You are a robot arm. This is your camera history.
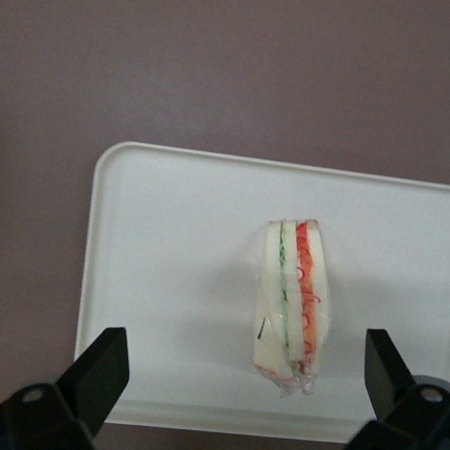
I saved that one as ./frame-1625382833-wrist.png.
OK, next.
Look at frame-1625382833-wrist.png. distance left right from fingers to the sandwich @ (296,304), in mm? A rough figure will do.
26 mm to the right, approximately.
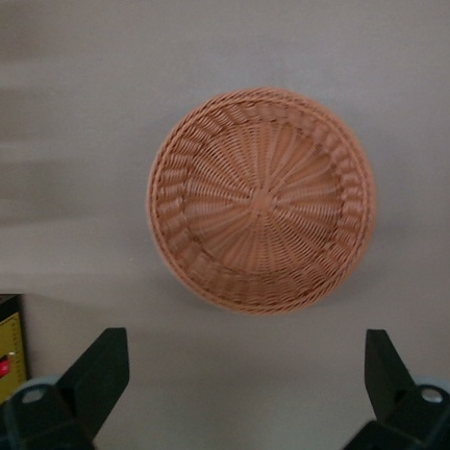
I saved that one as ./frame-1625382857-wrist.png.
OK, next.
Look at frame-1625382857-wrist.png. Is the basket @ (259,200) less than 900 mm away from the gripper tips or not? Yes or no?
yes
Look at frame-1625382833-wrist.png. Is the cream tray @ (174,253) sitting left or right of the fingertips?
Should be left.
